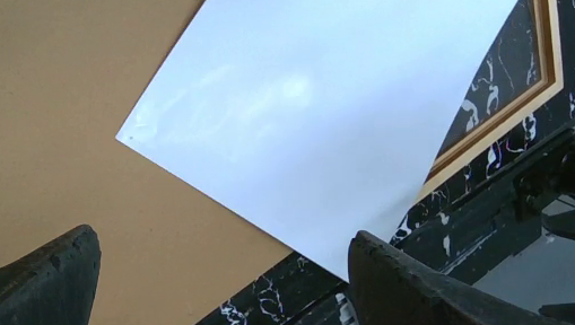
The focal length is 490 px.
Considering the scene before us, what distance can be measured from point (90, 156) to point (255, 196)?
14.7cm

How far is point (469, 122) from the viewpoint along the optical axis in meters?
0.578

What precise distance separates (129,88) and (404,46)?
0.915ft

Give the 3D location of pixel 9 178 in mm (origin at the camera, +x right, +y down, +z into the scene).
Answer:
(-187, 11, 308)

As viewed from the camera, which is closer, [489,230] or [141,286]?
[141,286]

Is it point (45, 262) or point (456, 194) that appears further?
point (456, 194)

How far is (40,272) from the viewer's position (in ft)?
0.321

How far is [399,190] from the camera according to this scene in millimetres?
530

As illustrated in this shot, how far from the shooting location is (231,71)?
387mm

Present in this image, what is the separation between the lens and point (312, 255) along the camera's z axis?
476 mm

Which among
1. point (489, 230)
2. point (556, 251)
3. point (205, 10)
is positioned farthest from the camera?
point (556, 251)

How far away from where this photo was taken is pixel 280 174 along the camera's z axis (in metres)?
0.436

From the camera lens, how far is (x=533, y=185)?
0.674 metres

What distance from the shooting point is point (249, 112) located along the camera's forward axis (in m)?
0.405

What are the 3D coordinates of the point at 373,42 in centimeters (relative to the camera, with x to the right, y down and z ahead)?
(7.8, -11.2, 47.1)

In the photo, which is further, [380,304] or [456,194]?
[456,194]

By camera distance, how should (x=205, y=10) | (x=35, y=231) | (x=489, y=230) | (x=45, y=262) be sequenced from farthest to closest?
(x=489, y=230), (x=205, y=10), (x=35, y=231), (x=45, y=262)

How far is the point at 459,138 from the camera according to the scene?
57.2cm

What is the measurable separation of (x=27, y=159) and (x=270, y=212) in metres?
0.208

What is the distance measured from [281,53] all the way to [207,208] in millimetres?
143

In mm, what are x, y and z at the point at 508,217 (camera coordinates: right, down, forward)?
(285, 72, 667)

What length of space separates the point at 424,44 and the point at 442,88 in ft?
0.183

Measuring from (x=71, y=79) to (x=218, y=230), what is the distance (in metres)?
0.171
